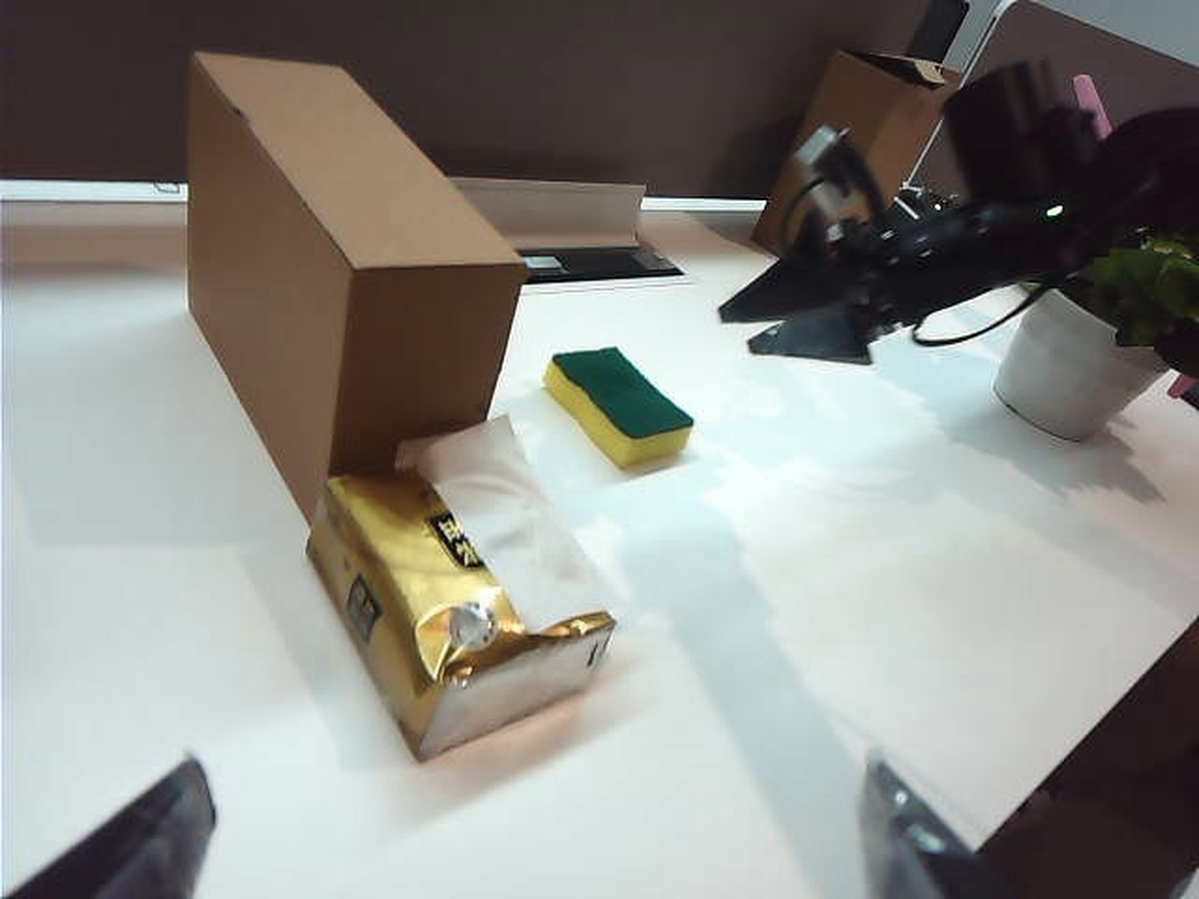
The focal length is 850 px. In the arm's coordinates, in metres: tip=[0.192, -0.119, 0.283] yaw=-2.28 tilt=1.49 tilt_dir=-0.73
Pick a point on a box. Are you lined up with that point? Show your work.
Box: at (336, 265)
Spot straight below the gripper: below the picture
Error right in the picture ≈ -0.098 m
Error up in the picture ≈ 0.302 m
Picture right, in the arm's axes = (cos(yaw), sin(yaw)) = (cos(-2.28), sin(-2.28)) = (-0.651, -0.759)
Picture up, in the arm's axes = (-sin(yaw), cos(yaw)) = (0.759, -0.651)
Move = error right * picture right + error up * picture up = -0.098 * (-0.651, -0.759) + 0.302 * (0.759, -0.651) = (0.293, -0.122) m
New position = tip + move = (0.192, -0.119) + (0.293, -0.122) = (0.485, -0.241) m
Distance to move = sqrt(0.293^2 + (-0.122)^2) = 0.317 m
Lined up (within 0.02 m)? 0.317 >= 0.02, so no
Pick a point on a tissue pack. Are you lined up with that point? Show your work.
Tissue pack: at (458, 611)
Spot straight below the gripper: below the picture
Error right in the picture ≈ -0.011 m
Error up in the picture ≈ 0.222 m
Picture right, in the arm's axes = (cos(yaw), sin(yaw)) = (cos(-2.28), sin(-2.28)) = (-0.651, -0.759)
Picture up, in the arm's axes = (-sin(yaw), cos(yaw)) = (0.759, -0.651)
Move = error right * picture right + error up * picture up = -0.011 * (-0.651, -0.759) + 0.222 * (0.759, -0.651) = (0.176, -0.136) m
New position = tip + move = (0.192, -0.119) + (0.176, -0.136) = (0.368, -0.255) m
Distance to move = sqrt(0.176^2 + (-0.136)^2) = 0.222 m
Lined up (within 0.02 m)? 0.222 >= 0.02, so no
